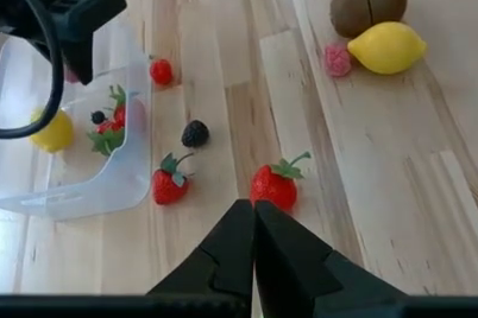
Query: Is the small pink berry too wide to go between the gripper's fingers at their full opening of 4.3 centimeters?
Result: no
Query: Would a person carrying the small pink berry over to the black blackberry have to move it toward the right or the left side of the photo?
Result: left
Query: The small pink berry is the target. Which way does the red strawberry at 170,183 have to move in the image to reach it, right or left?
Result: right
